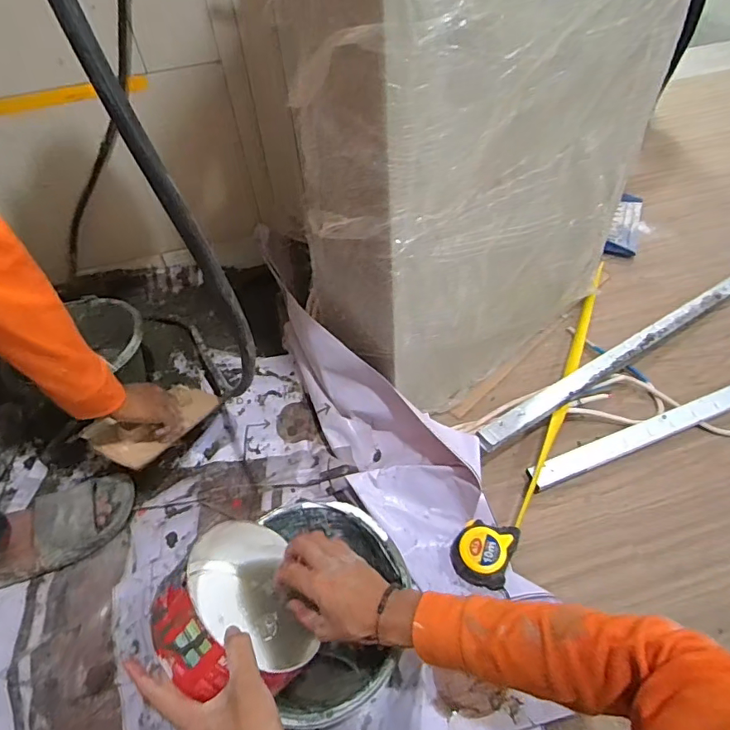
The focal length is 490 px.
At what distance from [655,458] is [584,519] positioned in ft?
0.60

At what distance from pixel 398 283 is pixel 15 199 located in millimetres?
885

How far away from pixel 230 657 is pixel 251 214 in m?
1.01

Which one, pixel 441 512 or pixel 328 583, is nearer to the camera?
pixel 328 583

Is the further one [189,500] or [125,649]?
[189,500]

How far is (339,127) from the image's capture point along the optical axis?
1.830 feet

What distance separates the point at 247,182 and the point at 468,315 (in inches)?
25.99

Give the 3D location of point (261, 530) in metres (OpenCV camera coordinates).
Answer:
(-0.128, 0.204, 0.609)

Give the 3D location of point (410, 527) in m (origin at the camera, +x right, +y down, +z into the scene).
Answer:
(0.073, 0.264, 0.799)

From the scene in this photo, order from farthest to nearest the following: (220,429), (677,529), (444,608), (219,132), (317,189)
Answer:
(219,132), (220,429), (677,529), (317,189), (444,608)

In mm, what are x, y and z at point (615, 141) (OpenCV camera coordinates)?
(417, -371, 820)

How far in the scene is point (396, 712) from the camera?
62.5 cm

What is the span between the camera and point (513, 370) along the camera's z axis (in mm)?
1060

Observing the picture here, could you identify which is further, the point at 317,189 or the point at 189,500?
the point at 189,500

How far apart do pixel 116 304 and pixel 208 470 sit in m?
0.40

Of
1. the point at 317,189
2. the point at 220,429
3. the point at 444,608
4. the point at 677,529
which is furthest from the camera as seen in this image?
the point at 220,429

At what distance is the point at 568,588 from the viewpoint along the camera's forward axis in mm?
739

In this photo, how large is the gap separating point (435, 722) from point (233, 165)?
1.11 metres

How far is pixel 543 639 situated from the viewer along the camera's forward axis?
0.42 metres

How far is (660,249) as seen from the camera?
1273 mm

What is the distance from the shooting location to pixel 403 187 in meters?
0.57

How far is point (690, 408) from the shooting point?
2.980ft

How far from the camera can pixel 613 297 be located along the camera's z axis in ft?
4.15
